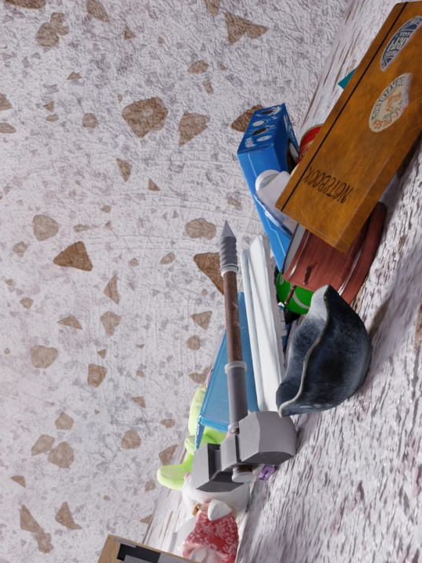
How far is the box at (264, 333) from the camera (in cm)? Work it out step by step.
Edge pixels: (254, 238), (276, 411)
Physical size ≈ 20.9 cm
Size in pixels = √((276 - 254)² + (411 - 238)²) = 174 px
Focal length ≈ 720 px
Depth = focal length · physical size / size in pixels = 720 · 20.9 / 174 = 86.5 cm
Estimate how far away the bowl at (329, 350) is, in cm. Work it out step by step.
Edge pixels: (329, 285), (296, 414)
Physical size ≈ 10.7 cm
Size in pixels = √((329 - 296)² + (414 - 285)²) = 133 px
Depth = focal length · physical size / size in pixels = 720 · 10.7 / 133 = 57.9 cm
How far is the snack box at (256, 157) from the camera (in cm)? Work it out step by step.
Edge pixels: (253, 112), (290, 243)
Physical size ≈ 20.3 cm
Size in pixels = √((290 - 253)² + (243 - 112)²) = 136 px
Depth = focal length · physical size / size in pixels = 720 · 20.3 / 136 = 107.5 cm
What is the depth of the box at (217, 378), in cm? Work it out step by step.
Edge pixels: (243, 293), (203, 438)
Physical size ≈ 21.5 cm
Size in pixels = √((243 - 203)² + (438 - 293)²) = 150 px
Depth = focal length · physical size / size in pixels = 720 · 21.5 / 150 = 103.2 cm
